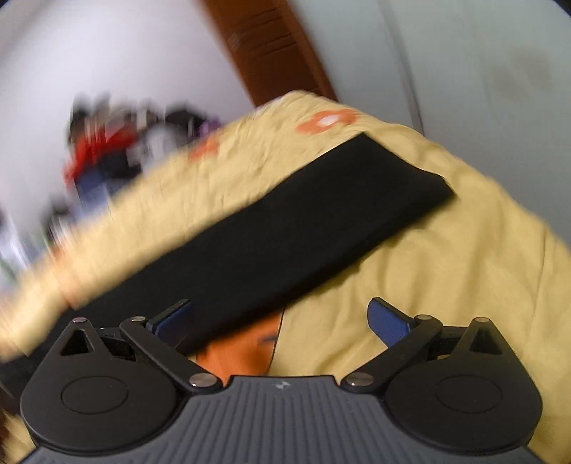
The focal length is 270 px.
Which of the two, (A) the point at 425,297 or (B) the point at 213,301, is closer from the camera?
(A) the point at 425,297

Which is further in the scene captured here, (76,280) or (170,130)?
(170,130)

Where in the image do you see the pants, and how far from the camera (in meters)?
(286, 228), 0.222 meters

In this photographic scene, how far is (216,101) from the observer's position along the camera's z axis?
215.4 cm

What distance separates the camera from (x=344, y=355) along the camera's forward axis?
128mm

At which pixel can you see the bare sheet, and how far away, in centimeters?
[446, 278], 13.0 centimeters

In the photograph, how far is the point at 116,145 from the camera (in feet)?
5.316

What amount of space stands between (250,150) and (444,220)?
326 mm

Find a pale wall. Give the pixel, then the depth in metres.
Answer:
(481, 71), 0.333 metres

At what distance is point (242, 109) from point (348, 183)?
2378 mm

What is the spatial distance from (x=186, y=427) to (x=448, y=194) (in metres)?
0.201

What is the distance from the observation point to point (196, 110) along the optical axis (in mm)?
2138

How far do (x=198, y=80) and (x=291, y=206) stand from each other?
2.380 meters

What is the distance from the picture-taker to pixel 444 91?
0.483 metres

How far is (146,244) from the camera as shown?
355mm

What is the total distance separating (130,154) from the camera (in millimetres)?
1701

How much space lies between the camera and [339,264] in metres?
0.172

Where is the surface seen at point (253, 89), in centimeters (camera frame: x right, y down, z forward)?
(-27.1, -136.6, 214.4)

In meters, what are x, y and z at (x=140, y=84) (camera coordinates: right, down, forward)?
(-1.293, -1.414, 1.869)

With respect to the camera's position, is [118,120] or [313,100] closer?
[313,100]
